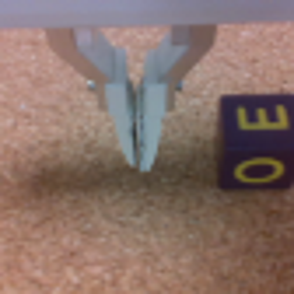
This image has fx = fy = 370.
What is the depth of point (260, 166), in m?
0.168
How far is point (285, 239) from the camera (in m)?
0.167
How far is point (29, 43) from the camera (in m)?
0.277
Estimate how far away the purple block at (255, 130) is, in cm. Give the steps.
Physical span ≈ 4.3 cm
Edges: (255, 96), (255, 187)
Span in the image = 187 − 96 = 91 px
Distance = focal length × physical span ÷ span in the image = 370 × 4.3 ÷ 91 = 17.5 cm
